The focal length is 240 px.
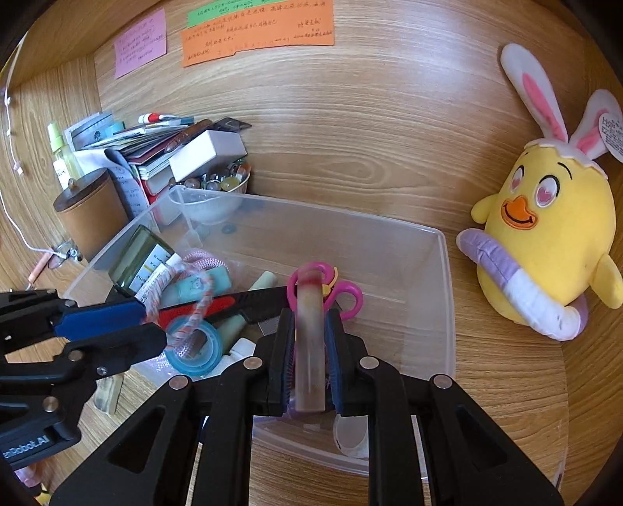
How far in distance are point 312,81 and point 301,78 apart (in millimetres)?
13

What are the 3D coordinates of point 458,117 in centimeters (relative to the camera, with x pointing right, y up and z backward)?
(16.3, 15.2, -18.7)

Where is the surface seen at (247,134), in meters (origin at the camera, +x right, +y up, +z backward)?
(-0.078, 0.163, -0.279)

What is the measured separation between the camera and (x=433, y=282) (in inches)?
5.80

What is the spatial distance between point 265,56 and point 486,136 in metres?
0.266

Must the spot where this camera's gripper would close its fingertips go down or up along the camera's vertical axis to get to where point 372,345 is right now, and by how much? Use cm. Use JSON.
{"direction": "down", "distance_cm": 3.3}

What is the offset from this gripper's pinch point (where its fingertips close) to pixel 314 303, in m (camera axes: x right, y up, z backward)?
(0.003, 0.012, -0.003)

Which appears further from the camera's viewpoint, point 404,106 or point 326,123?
point 326,123

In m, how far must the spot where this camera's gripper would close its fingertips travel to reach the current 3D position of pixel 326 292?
0.059

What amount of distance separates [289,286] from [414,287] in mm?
112

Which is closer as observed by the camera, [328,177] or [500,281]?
[500,281]

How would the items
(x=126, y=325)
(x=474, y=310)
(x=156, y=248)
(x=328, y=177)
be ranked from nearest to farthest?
(x=126, y=325)
(x=156, y=248)
(x=474, y=310)
(x=328, y=177)

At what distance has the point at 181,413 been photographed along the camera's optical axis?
2.07 inches

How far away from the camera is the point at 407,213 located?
0.288m

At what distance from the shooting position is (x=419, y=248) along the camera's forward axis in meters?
0.175

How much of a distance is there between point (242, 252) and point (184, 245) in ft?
0.224

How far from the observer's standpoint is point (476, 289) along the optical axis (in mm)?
211

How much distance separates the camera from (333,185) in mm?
295

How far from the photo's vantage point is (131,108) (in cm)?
27.8

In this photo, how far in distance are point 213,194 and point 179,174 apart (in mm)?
89

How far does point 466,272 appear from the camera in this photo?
0.228 meters

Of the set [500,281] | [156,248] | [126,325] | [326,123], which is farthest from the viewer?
[326,123]

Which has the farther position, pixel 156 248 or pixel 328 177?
pixel 328 177

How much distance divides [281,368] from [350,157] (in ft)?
0.828

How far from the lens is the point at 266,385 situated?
7.2 centimetres

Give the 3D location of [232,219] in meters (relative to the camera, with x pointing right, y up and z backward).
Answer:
(-0.073, 0.038, -0.225)

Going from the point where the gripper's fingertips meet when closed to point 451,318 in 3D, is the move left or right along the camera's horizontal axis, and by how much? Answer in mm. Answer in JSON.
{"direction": "right", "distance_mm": 76}
